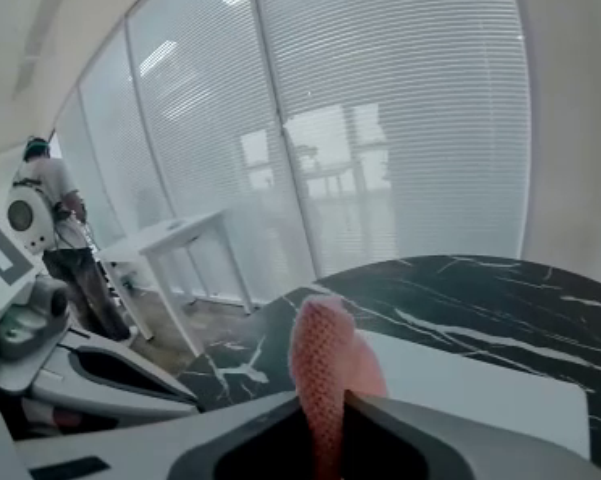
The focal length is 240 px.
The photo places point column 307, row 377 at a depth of 7.8 centimetres.
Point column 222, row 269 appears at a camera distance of 182.7 centimetres.
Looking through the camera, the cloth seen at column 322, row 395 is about 7.5 centimetres away.
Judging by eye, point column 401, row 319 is 33.0 centimetres from the camera.
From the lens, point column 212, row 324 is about 177.1 centimetres away.
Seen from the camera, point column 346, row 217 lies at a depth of 121.2 centimetres.
